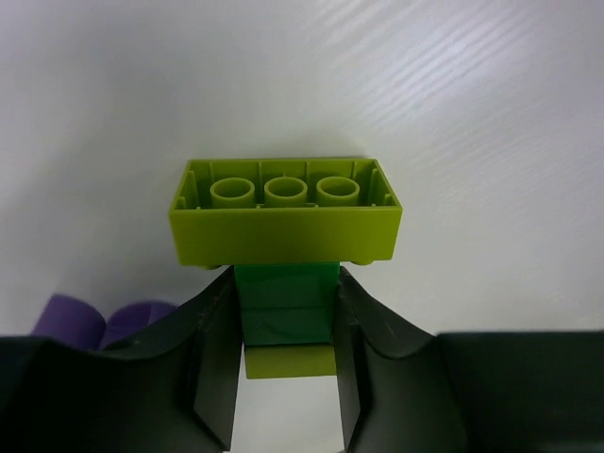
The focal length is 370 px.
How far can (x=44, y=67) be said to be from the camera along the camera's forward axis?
101mm

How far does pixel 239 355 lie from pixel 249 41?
98mm

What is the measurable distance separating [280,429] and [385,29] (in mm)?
221

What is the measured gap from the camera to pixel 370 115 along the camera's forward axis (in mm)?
123

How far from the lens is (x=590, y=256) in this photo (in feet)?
0.589

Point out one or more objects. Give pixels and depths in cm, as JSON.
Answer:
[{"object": "green brick", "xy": [286, 302], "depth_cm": 12.2}, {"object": "purple brick", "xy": [75, 321], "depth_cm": 13.5}, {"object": "yellow-green brick", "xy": [286, 222], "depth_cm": 10.0}]

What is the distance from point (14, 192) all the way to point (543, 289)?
0.760 ft

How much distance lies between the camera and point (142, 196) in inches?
4.98

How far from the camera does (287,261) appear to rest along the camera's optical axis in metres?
0.109

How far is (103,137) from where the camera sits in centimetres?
11.3

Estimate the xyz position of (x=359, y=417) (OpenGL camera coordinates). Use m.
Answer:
(0.011, -0.038, -0.074)

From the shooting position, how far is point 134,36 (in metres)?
0.100

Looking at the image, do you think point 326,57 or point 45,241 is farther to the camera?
point 45,241

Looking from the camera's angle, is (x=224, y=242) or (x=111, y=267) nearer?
(x=224, y=242)

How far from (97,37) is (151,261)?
0.256 ft

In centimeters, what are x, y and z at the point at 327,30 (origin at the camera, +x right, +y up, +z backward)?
(0.6, 5.7, -10.6)

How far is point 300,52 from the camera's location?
0.356ft

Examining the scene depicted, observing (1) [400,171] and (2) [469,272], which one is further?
(2) [469,272]
